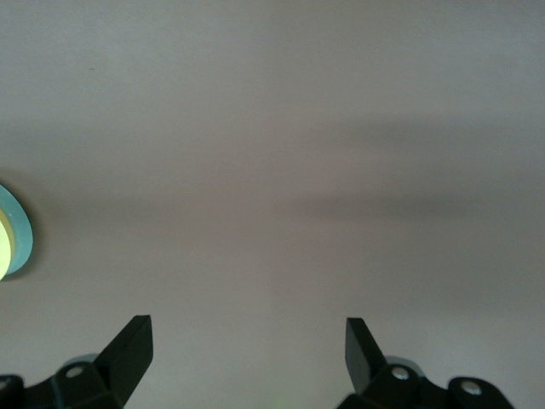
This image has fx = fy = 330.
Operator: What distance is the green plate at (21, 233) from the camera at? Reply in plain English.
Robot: Looks like 46.3 cm.
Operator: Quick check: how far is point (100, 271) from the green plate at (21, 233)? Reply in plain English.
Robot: It's about 11.8 cm.
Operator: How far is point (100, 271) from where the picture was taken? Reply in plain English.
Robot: It's 50.8 cm away.
